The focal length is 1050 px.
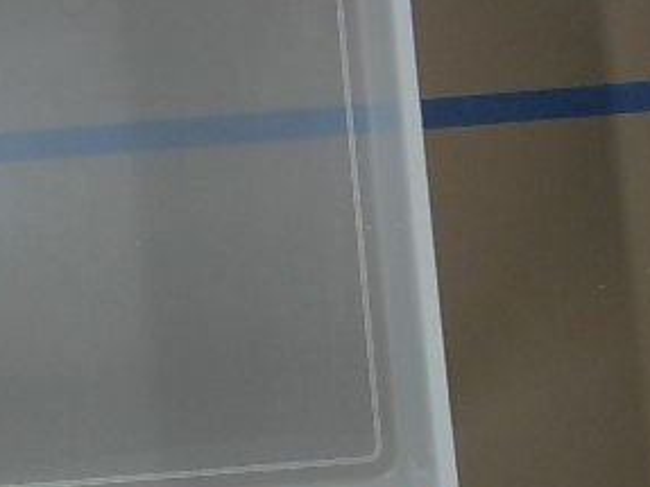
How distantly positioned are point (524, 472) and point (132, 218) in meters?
0.152

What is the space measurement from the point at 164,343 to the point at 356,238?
7.2 cm

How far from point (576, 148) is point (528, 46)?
3.7 centimetres

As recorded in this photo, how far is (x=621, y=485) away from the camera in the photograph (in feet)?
1.130

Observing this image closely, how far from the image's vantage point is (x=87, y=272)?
34.8cm

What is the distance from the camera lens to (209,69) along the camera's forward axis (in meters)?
0.346

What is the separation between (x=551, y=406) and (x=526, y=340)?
23 millimetres

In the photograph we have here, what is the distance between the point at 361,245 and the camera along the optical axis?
34.6 cm

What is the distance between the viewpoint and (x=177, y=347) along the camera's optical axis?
34.8 centimetres

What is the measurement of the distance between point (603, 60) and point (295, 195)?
0.361 ft

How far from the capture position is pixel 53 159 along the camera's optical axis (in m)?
0.348

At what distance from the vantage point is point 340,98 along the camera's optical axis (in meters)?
0.345

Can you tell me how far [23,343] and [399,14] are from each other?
17.7 cm

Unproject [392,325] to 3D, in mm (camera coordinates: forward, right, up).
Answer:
(343, 22, -26)

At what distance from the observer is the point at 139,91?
347 millimetres

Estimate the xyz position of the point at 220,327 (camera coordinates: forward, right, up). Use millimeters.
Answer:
(347, -34, -27)

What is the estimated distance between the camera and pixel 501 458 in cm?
34.6

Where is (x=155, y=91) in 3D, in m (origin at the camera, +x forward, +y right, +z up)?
(0.347, -0.056, 0.050)
